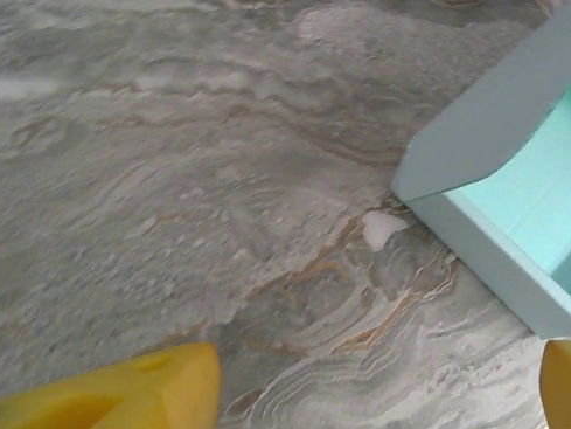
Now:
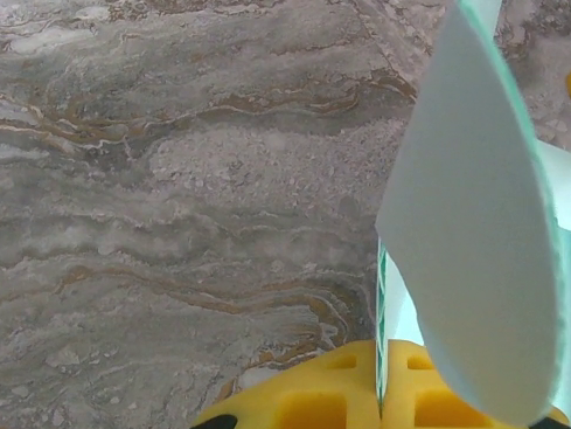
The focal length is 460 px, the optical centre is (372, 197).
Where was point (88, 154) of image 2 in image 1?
[248, 13]
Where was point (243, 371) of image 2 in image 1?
[366, 211]
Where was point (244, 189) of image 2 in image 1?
[377, 63]
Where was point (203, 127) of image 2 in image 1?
[345, 3]
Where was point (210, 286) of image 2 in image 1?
[344, 140]
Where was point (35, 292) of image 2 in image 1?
[207, 119]
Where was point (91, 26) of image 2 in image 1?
out of view
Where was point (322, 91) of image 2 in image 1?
out of view
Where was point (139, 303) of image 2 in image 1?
[286, 142]
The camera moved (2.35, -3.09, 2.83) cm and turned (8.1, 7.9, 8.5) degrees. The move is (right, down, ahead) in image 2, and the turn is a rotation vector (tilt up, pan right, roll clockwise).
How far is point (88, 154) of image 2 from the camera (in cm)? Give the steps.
Match in image 1: (248, 13)
Lens distortion: small
Without the rotation = (248, 13) rotated by (-8.1, -7.9, -8.5) degrees = (162, 102)
Parallax in x = 162 - 88 = 74 px
Pixels from centre = 162 - 372 = -210 px
Depth = (focal length * move right - pixels from centre * move ahead) / parallax = (460 * 2.35 - (-210) * 2.83) / 74 = (1081 - (-594.3)) / 74 = 1675.3 / 74 = 22.6 cm
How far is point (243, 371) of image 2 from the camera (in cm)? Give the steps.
Match in image 1: (366, 211)
Lens distortion: small
Without the rotation = (366, 211) rotated by (-8.1, -7.9, -8.5) degrees = (309, 283)
Parallax in y = 283 - 371 = -88 px
Pixels from centre = 283 - 197 = 86 px
Depth = (focal length * move down - pixels from centre * move ahead) / parallax = (460 * (-3.09) - 86 * 2.83) / (-88) = (-1421.4 - 243.38) / (-88) = -1664.78 / (-88) = 18.9 cm
